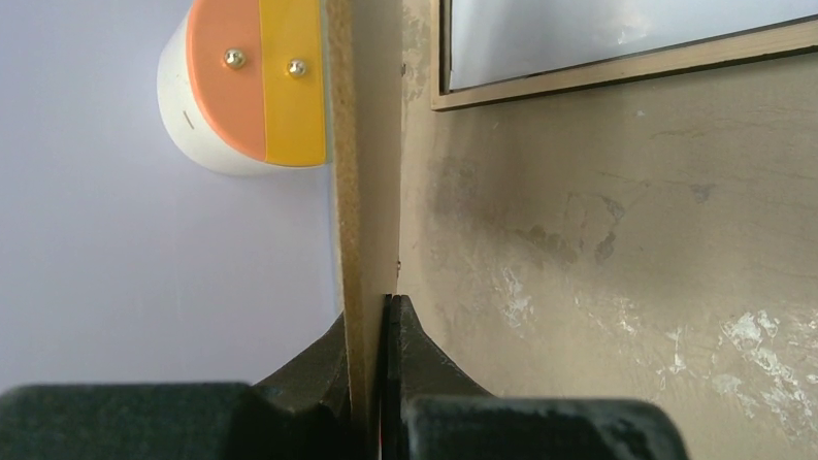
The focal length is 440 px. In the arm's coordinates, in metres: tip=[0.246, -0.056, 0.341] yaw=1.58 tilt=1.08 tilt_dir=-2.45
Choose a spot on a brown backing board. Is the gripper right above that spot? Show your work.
Brown backing board: pixel (808, 36)
Going straight down, the gripper lands at: (693, 246)
Offset right in the image ≈ 0.062 m
Offset up in the image ≈ 0.149 m
Image right, in the arm's axes = (cos(yaw), sin(yaw)) = (cos(1.58), sin(1.58)) = (-0.009, 1.000)
Image up, in the arm's axes = (-sin(yaw), cos(yaw)) = (-1.000, -0.009)
Move = offset right * image right + offset up * image up = 0.062 * (-0.009, 1.000) + 0.149 * (-1.000, -0.009) = (-0.150, 0.061) m
Target = tip + move = (0.246, -0.056) + (-0.150, 0.061) = (0.096, 0.005) m
Distance to move = sqrt((-0.150)^2 + 0.061^2) = 0.162 m
Lined up (within 0.02 m)? 0.162 >= 0.02, so no
